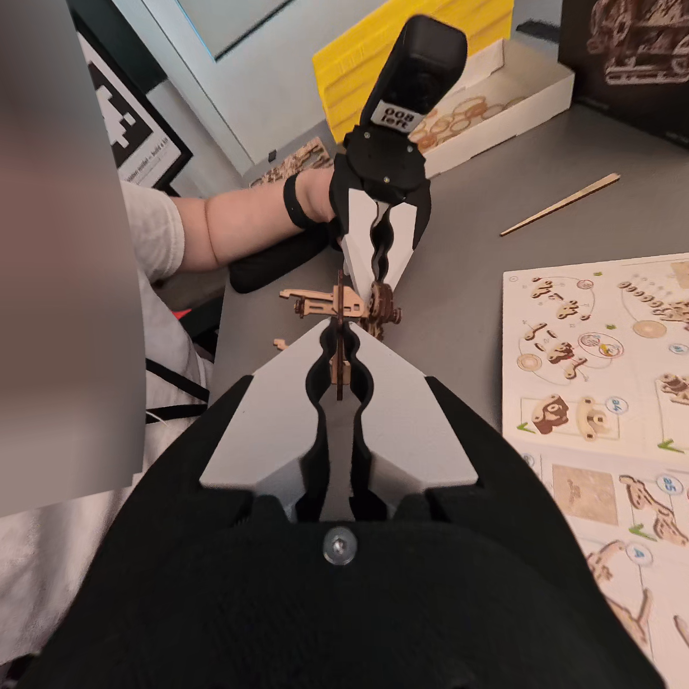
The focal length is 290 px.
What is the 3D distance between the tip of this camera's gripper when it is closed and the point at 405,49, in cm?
17.2

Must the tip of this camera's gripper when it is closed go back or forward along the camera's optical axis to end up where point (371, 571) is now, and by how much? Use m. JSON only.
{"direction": "back", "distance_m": 0.106}

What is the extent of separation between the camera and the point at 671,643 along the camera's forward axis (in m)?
0.13

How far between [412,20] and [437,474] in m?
0.25

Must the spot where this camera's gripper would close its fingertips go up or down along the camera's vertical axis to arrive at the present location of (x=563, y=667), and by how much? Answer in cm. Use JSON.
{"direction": "down", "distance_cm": 5.6}

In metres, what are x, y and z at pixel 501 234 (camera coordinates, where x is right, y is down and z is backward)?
(0.154, -0.108, -0.284)

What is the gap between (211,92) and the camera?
2.22 m

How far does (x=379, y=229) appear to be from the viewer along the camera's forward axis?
10.53 inches

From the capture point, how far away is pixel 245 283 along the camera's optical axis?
0.42 meters

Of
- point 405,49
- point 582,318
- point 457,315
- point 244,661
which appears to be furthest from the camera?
point 457,315

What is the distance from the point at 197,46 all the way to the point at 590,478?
309.3cm

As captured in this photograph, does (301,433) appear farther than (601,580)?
No

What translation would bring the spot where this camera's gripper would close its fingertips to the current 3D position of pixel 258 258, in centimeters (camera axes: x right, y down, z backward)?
(-12.7, -11.6, -28.1)

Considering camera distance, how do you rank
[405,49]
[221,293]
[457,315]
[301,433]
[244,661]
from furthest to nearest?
1. [221,293]
2. [457,315]
3. [405,49]
4. [301,433]
5. [244,661]

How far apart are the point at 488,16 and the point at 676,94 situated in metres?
0.30

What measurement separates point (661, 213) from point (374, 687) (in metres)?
0.35

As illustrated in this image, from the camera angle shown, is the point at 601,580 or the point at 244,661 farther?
the point at 601,580

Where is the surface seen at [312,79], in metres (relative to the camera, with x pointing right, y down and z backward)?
(-0.247, -2.061, -2.248)

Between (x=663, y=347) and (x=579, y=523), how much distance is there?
4.71 inches

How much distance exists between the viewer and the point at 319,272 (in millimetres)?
385

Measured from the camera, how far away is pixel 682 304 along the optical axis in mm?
189

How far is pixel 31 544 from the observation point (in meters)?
0.20

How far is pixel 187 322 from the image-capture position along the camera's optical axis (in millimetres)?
674

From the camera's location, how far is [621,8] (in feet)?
0.80

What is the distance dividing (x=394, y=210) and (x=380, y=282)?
7.6cm

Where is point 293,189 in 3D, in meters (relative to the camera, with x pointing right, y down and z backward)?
(-0.062, -0.186, -0.347)

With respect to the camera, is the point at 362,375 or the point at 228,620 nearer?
the point at 228,620
